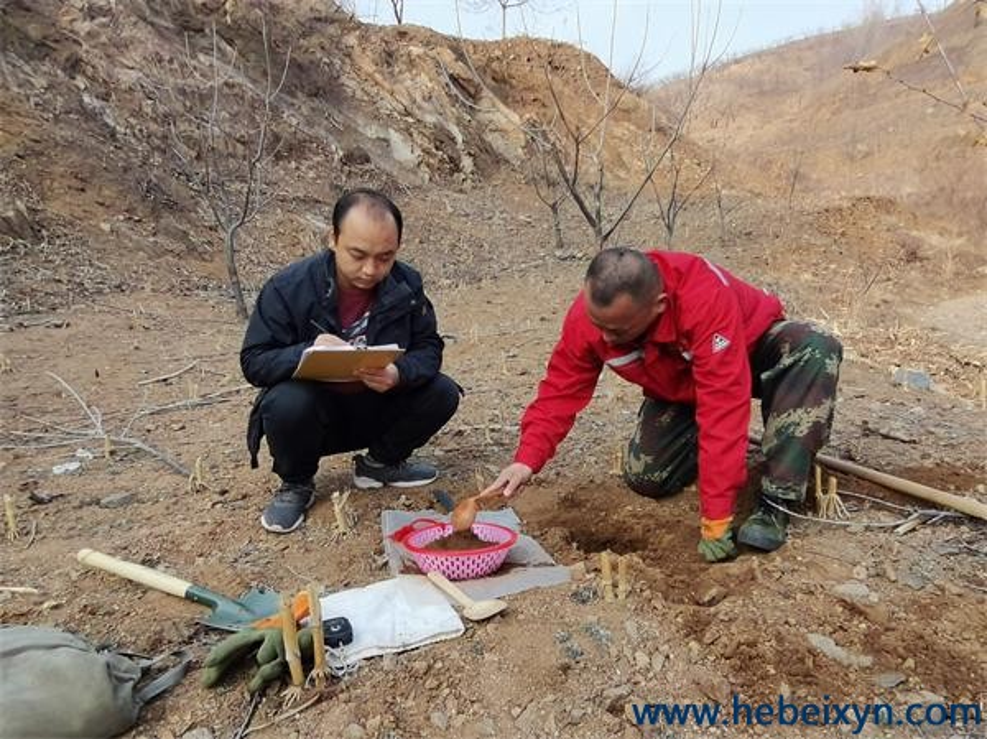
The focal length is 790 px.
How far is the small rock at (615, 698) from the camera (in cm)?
179.8
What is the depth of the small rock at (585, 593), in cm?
218.0
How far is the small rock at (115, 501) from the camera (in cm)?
307.4
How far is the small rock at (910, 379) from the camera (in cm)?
478.1
